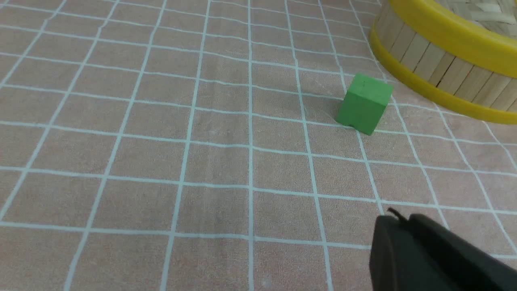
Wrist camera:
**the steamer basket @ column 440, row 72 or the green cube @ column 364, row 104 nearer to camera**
It's the green cube.

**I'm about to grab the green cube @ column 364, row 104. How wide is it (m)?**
Best guess: 0.035 m.

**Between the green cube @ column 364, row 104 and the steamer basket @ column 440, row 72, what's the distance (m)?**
0.112 m

